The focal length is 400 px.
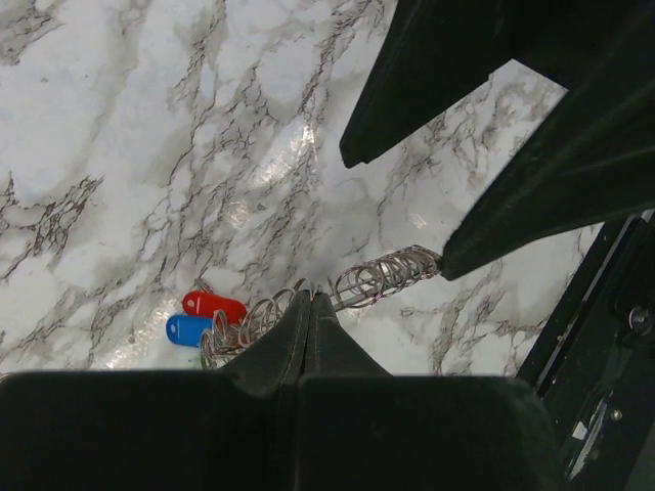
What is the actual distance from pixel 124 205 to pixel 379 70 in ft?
0.792

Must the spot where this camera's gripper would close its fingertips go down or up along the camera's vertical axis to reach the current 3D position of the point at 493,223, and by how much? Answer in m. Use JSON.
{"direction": "up", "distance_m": 0.025}

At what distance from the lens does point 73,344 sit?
0.278 m

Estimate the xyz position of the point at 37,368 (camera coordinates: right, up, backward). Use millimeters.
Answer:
(-201, -81, -271)

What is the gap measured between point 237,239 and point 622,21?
10.27 inches

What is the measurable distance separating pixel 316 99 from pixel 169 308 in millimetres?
208

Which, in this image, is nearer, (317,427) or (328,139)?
(317,427)

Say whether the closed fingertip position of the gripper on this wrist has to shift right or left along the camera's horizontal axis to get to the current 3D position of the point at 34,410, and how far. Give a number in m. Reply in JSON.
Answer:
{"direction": "left", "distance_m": 0.017}

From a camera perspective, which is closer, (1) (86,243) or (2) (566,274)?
(1) (86,243)

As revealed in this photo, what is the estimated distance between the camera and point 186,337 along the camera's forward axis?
28.4cm

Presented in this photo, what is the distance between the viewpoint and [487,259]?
0.356 ft

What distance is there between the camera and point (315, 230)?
13.06 inches

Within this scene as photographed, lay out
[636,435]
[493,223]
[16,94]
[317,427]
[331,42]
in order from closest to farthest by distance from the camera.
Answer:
[317,427]
[493,223]
[16,94]
[331,42]
[636,435]

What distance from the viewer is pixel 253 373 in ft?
0.248

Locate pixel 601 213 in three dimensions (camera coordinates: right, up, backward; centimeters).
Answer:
(7.5, 1.0, -11.0)

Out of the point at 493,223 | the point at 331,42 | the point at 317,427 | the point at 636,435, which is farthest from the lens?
the point at 636,435

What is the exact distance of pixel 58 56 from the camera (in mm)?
293

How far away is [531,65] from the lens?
0.481 feet

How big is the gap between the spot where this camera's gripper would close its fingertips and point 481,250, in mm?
67

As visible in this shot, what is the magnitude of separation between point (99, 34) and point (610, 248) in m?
0.507

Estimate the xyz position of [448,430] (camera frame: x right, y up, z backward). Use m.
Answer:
(0.009, -0.014, -0.031)

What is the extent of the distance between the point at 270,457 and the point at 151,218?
276 mm

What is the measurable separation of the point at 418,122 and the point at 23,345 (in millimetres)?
294

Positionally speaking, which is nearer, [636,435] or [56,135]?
[56,135]

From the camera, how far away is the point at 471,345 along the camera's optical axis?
35.9 centimetres

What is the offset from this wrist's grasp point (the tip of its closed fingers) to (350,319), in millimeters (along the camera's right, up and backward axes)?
(23, -39, -183)

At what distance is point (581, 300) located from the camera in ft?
1.304
